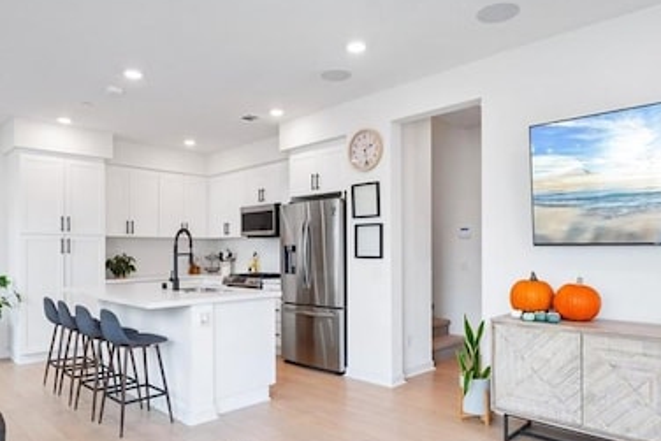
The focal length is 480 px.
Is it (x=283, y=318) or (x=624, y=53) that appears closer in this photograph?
(x=624, y=53)

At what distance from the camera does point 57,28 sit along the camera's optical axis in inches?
131

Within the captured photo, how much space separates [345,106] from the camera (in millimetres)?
5150

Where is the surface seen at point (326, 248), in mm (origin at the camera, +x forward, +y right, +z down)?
(5199, -53, 312)

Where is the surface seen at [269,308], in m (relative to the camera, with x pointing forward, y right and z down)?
(4.23, -0.54, 0.78)

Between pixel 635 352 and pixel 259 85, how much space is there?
3.60m

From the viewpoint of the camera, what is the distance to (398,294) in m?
4.81

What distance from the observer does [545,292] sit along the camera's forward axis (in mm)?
3345

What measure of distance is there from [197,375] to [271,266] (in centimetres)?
346

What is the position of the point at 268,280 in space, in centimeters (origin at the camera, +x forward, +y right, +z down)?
(638, -83, 80)

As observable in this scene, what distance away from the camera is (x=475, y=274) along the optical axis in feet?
21.6

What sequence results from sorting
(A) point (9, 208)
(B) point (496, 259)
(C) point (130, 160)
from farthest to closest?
1. (C) point (130, 160)
2. (A) point (9, 208)
3. (B) point (496, 259)

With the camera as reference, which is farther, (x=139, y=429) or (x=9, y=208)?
(x=9, y=208)

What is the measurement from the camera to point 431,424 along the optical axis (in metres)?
3.65

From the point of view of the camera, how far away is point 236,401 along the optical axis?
13.0ft

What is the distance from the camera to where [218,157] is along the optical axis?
757 centimetres

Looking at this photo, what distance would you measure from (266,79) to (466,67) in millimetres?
1740

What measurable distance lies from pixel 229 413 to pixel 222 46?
2867 millimetres

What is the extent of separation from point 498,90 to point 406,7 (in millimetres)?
1164

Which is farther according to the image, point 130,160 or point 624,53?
point 130,160

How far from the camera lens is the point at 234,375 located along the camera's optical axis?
3969mm

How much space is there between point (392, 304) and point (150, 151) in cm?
439

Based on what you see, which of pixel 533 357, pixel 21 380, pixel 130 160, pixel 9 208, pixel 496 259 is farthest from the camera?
pixel 130 160
